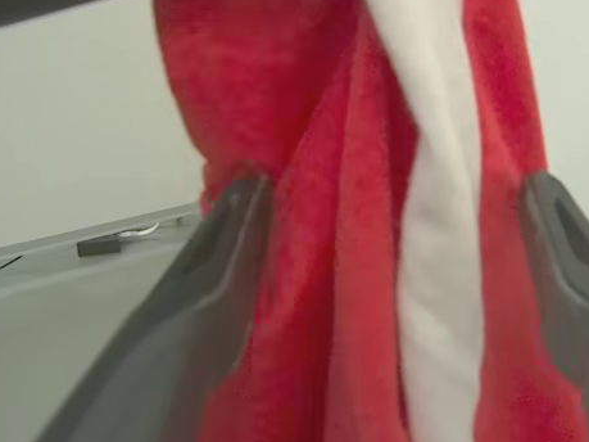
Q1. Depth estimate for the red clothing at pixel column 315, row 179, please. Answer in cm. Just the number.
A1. 11.0

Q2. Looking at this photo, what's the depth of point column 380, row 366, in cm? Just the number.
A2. 10.1

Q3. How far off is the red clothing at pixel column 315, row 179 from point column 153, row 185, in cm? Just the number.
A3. 89.5

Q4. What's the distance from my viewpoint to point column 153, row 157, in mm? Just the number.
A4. 961

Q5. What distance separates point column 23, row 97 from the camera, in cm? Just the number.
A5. 85.9

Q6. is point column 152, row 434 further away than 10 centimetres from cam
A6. No

